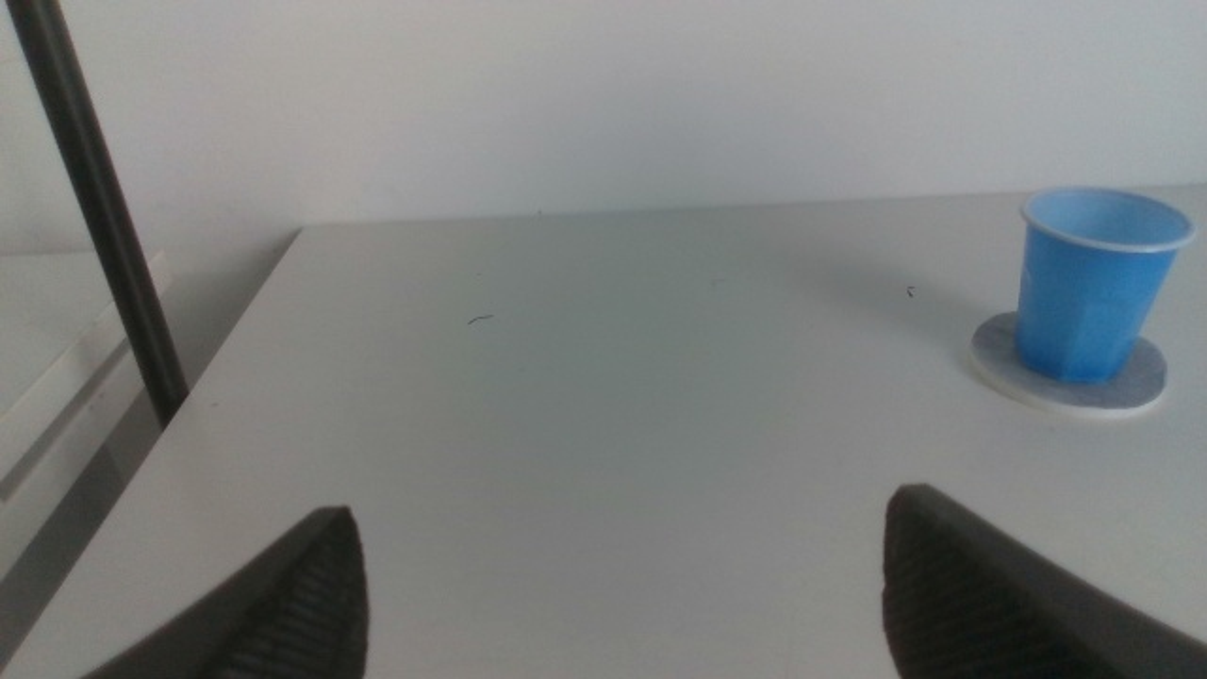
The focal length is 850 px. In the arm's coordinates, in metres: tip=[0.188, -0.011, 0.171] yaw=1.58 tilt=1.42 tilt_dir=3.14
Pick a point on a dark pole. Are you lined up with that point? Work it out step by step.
Dark pole: at (104, 208)
Going straight down, the gripper lands: below the picture
Offset right in the picture ≈ -0.239 m
Offset up in the picture ≈ 0.304 m
Picture right, in the arm's axes = (cos(yaw), sin(yaw)) = (cos(1.58), sin(1.58)) = (-0.009, 1.000)
Picture up, in the arm's axes = (-sin(yaw), cos(yaw)) = (-1.000, -0.009)
Move = offset right * picture right + offset up * picture up = -0.239 * (-0.009, 1.000) + 0.304 * (-1.000, -0.009) = (-0.302, -0.242) m
Goal = tip + move = (0.188, -0.011) + (-0.302, -0.242) = (-0.114, -0.253) m
Distance to move = sqrt((-0.302)^2 + (-0.242)^2) = 0.387 m
Lined up (within 0.02 m)? 0.387 >= 0.02, so no
